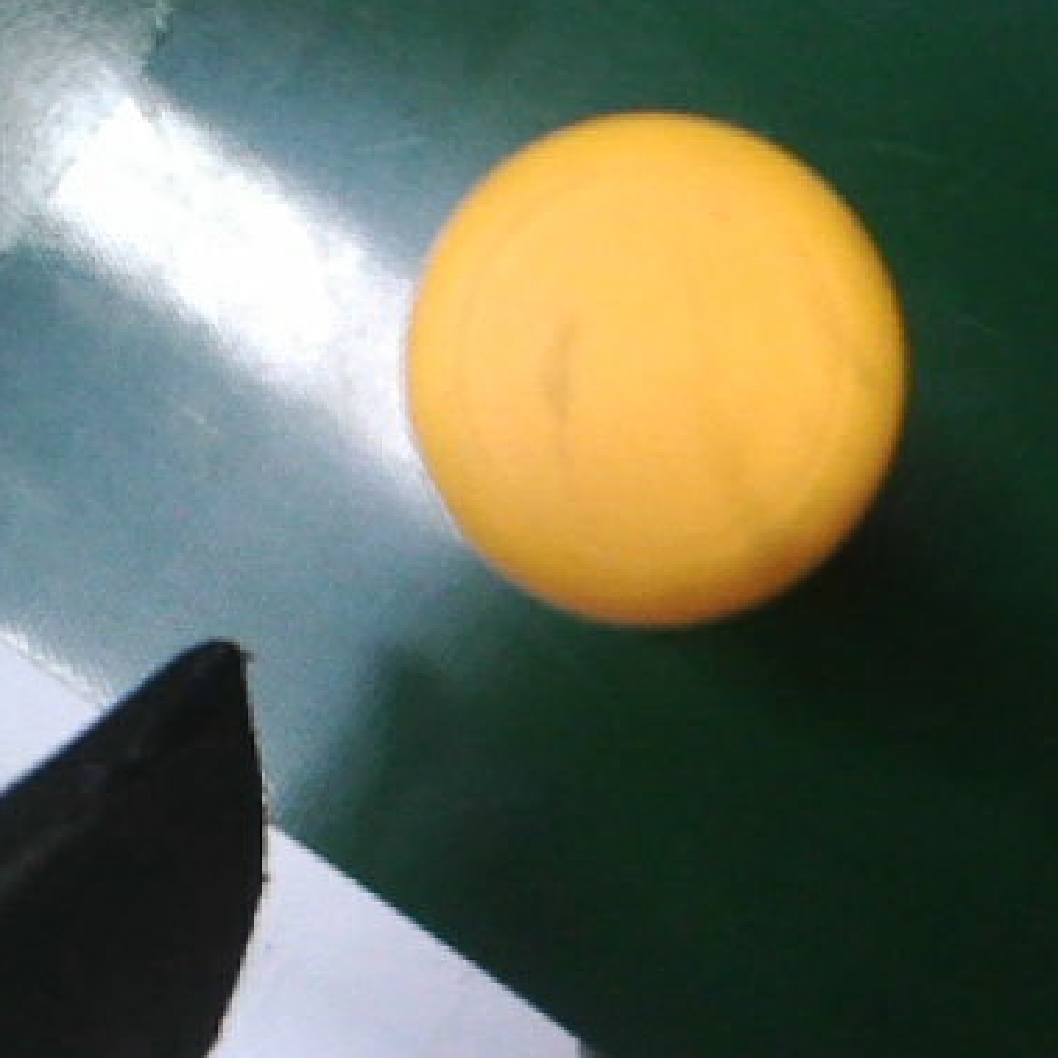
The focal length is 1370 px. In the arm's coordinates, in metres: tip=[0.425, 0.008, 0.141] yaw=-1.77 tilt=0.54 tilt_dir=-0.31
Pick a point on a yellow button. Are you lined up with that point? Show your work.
Yellow button: pixel (660, 364)
Going straight down, the gripper lands at: (683, 694)
Error right in the image ≈ -0.004 m
Error up in the image ≈ 0.030 m
Image right, in the arm's axes = (cos(yaw), sin(yaw)) = (cos(-1.77), sin(-1.77)) = (-0.198, -0.980)
Image up, in the arm's axes = (-sin(yaw), cos(yaw)) = (0.980, -0.198)
Move = error right * image right + error up * image up = -0.004 * (-0.198, -0.980) + 0.030 * (0.980, -0.198) = (0.030, -0.002) m
Goal = tip + move = (0.425, 0.008) + (0.030, -0.002) = (0.455, 0.006) m
Length of the move = sqrt(0.030^2 + (-0.002)^2) = 0.030 m
Lined up (within 0.02 m)? 0.030 >= 0.02, so no
